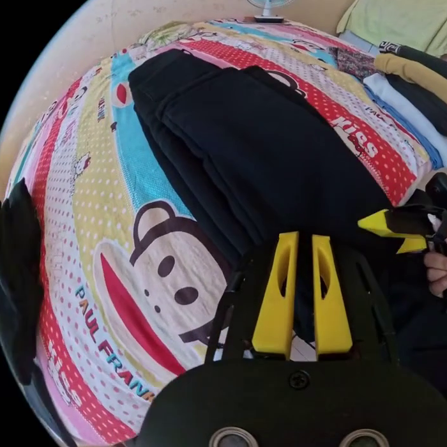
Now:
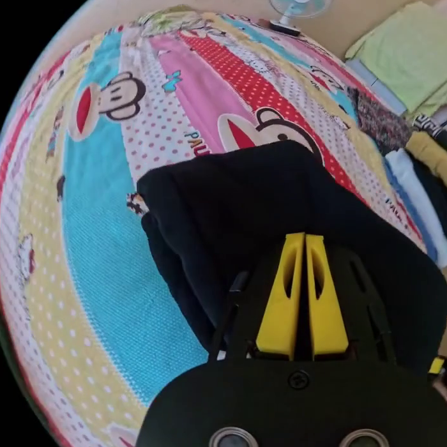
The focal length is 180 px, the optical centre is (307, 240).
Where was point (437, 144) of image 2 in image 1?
[400, 57]
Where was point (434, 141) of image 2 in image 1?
[397, 55]
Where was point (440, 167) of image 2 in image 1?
[406, 71]
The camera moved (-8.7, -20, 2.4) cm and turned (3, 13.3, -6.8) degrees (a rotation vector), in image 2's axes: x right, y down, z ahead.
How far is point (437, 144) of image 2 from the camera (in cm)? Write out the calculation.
Match in image 1: (400, 57)
Lens distortion: too large to triangulate
Depth ≈ 32.7 cm
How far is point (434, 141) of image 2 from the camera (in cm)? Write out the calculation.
Match in image 1: (397, 55)
Lens distortion: too large to triangulate
Depth ≈ 32.9 cm
